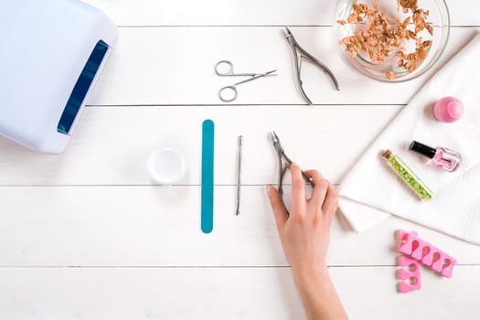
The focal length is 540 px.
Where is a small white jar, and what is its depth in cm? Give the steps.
Location: (166, 165)
Edge pixels: (147, 160), (186, 171)
Span in the image = sqrt((186 - 147)^2 + (171 - 160)^2) = 41 px
Real span: about 6.2 cm
Depth = focal length * real span / span in the image = 540 * 6.2 / 41 = 81.7 cm
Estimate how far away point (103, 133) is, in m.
0.853
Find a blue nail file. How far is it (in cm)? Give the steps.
Location: (208, 175)
Edge pixels: (207, 232), (208, 120)
Span in the image = sqrt((208 - 207)^2 + (232 - 120)^2) = 112 px
Real span: about 17.4 cm
Depth = focal length * real span / span in the image = 540 * 17.4 / 112 = 83.9 cm
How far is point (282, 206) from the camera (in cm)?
82.4
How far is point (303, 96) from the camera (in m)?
0.846
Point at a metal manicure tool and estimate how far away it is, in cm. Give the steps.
Location: (239, 175)
Edge pixels: (237, 215), (240, 135)
Span in the image = sqrt((240 - 237)^2 + (215 - 135)^2) = 80 px
Real span: about 12.4 cm
Depth = focal length * real span / span in the image = 540 * 12.4 / 80 = 83.7 cm
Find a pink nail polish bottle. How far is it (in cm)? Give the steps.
Location: (438, 156)
Edge pixels: (410, 144), (459, 165)
Span in the image = sqrt((459 - 410)^2 + (165 - 144)^2) = 53 px
Real span: about 8.0 cm
Depth = focal length * real span / span in the image = 540 * 8.0 / 53 = 81.5 cm
